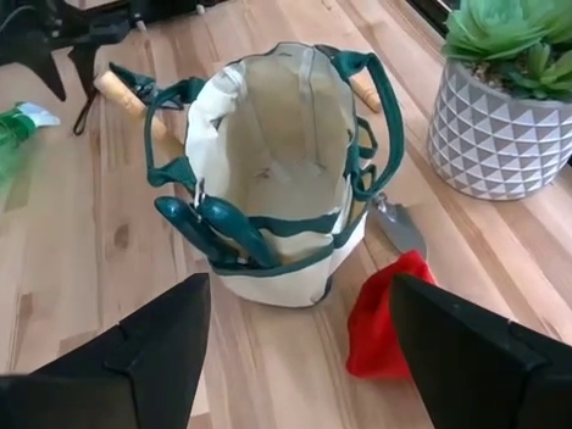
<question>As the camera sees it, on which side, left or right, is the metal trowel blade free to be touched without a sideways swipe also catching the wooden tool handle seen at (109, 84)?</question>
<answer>right</answer>
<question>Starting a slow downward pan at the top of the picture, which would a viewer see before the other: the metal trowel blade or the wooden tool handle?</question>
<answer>the wooden tool handle</answer>
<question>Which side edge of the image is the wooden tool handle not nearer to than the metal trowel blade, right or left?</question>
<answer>right</answer>
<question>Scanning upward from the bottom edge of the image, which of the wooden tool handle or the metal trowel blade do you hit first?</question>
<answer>the metal trowel blade</answer>
